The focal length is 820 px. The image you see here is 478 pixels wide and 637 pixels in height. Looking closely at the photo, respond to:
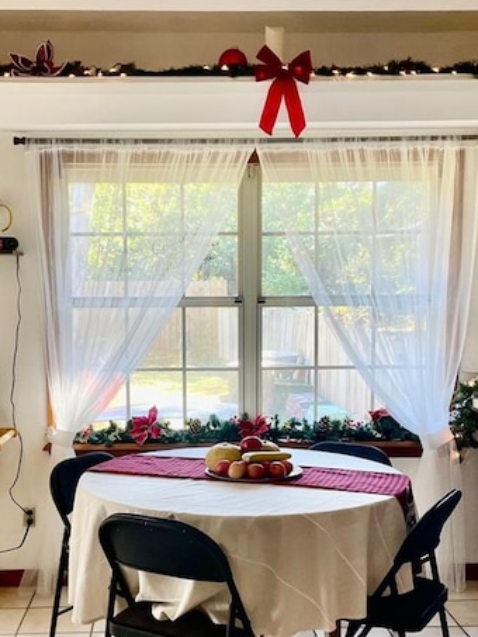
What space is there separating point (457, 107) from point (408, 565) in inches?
81.8

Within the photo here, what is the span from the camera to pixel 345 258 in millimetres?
4130

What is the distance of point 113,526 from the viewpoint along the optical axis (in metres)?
2.49

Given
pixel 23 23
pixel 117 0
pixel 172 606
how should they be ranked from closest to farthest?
pixel 172 606 < pixel 117 0 < pixel 23 23

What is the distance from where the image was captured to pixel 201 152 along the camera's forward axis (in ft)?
13.3

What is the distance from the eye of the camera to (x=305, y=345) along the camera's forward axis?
169 inches

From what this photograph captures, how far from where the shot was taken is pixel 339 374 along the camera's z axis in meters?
4.31

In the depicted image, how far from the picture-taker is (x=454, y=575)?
412 cm

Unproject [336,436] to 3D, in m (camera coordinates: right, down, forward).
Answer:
(0.49, 0.60, 4.18)

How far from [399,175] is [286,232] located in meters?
0.61

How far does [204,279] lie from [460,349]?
1.33 meters

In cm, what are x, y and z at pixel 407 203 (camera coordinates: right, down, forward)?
(82, -55, 414)

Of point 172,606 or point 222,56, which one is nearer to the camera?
point 172,606

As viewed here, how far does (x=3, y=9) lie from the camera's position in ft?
10.9

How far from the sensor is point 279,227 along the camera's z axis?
13.9 feet

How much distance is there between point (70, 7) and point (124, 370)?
64.6 inches

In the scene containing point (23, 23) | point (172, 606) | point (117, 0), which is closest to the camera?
point (172, 606)

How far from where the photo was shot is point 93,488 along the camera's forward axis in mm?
2893

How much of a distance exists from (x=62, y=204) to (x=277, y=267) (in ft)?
3.69

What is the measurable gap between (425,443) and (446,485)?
239mm

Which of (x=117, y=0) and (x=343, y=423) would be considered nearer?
(x=117, y=0)

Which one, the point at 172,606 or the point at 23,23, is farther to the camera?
the point at 23,23

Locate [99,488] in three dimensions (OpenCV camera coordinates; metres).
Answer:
(-0.50, 0.61, 2.89)
